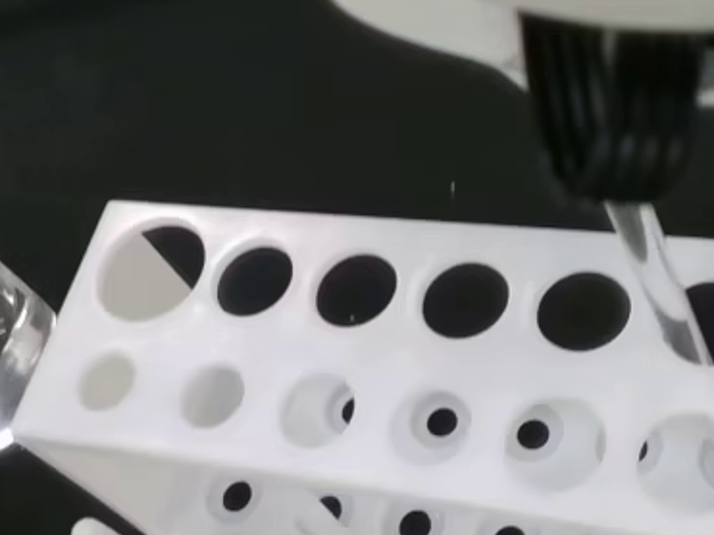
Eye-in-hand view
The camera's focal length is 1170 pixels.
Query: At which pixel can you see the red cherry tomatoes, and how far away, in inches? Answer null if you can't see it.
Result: null
